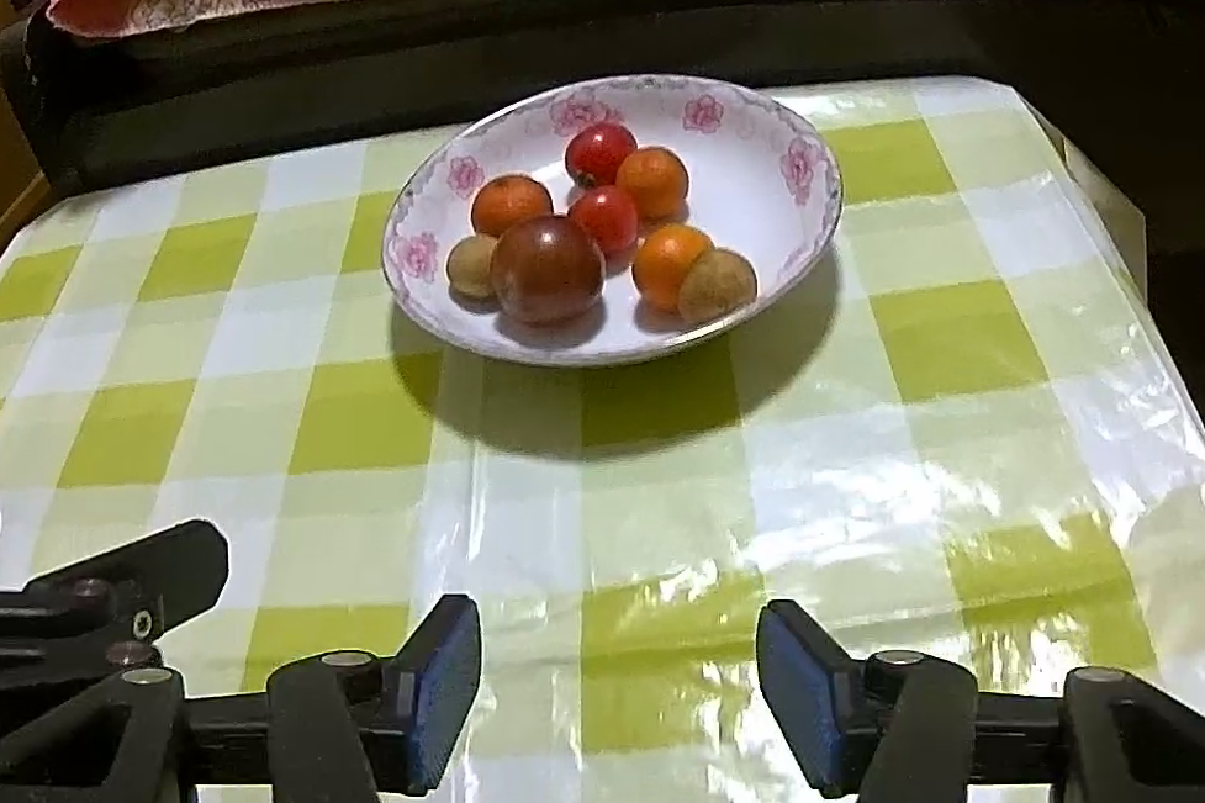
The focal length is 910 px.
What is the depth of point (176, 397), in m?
0.356
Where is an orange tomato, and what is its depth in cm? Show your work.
Location: (662, 259)
Endpoints: (645, 299), (686, 226)
Size in pixels = sqrt((686 - 645)^2 + (299 - 226)^2) = 84 px
Real size: about 3.1 cm
Depth = focal length * real size / size in pixels = 910 * 3.1 / 84 = 33.6 cm
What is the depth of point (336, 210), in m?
0.429
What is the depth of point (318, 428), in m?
0.338
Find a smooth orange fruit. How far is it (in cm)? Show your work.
Location: (511, 197)
Endpoints: (471, 217), (544, 188)
Size in pixels = sqrt((544 - 471)^2 + (217 - 188)^2) = 79 px
Real size: about 3.2 cm
Depth = focal length * real size / size in pixels = 910 * 3.2 / 79 = 36.9 cm
